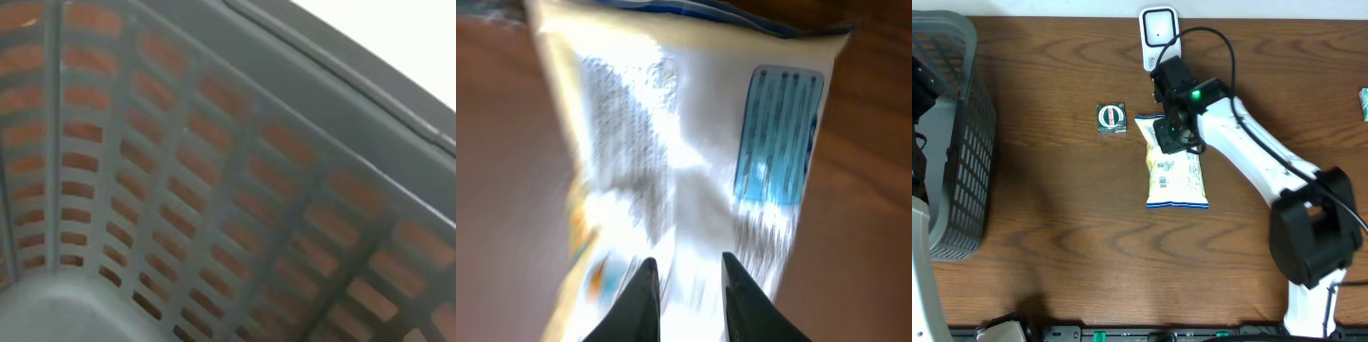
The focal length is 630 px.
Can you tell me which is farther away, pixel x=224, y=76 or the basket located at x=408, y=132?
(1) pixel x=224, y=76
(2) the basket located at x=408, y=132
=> 1
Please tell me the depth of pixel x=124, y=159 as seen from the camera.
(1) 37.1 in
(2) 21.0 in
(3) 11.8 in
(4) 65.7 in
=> 3
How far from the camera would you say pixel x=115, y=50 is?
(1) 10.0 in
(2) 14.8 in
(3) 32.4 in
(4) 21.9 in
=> 1
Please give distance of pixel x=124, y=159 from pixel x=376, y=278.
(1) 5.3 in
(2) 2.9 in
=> 1
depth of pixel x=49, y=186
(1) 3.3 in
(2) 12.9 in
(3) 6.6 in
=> 2
